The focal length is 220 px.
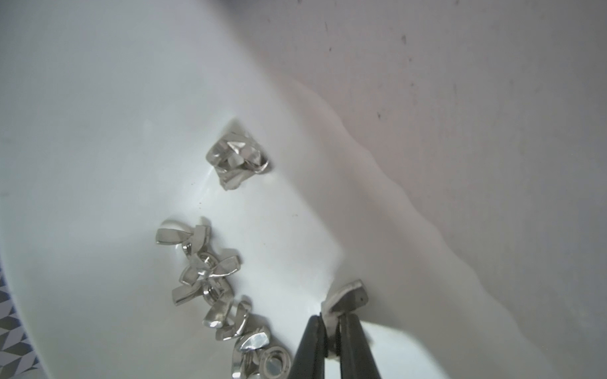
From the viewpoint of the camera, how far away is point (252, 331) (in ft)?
0.391

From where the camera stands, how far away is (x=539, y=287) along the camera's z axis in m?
0.068

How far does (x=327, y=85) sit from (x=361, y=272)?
0.070 m

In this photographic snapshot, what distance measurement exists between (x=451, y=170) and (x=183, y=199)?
0.123 m

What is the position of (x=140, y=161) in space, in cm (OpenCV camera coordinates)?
(-7.5, -1.2, 10.5)

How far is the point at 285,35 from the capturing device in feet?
0.285

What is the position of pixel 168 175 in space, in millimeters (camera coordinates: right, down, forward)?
(-68, -7, 114)

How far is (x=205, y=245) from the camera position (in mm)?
122

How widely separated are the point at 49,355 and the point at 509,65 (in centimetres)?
19.4

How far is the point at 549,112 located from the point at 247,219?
11.5 cm

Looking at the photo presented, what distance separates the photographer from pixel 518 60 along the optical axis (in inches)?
2.44

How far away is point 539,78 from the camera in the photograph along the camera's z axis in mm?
61

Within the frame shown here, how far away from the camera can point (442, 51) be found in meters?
0.069

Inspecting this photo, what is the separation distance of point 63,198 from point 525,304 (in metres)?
0.170

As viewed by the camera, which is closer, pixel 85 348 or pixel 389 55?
pixel 389 55

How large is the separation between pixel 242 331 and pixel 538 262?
0.130 metres

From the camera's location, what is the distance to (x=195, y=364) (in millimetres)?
122

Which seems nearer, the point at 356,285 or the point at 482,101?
the point at 482,101

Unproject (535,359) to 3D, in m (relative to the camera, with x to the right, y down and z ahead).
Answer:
(0.077, 0.053, 0.071)

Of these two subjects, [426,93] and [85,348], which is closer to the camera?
[426,93]

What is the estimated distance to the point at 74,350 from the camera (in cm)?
9.8
